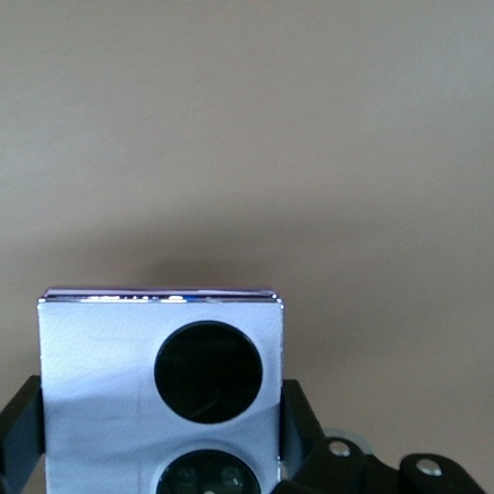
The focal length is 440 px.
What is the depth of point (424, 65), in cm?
26.4
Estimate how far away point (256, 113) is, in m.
0.25
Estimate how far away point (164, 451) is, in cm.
13.2
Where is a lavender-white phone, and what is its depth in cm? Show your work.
Position in the image: (162, 392)
Opposite edges: (43, 390), (279, 390)
Size in pixels = 279 − 43 = 236 px
Physical size ≈ 7.2 cm
Depth = focal length × physical size ÷ size in pixels = 440 × 7.2 ÷ 236 = 13.4 cm
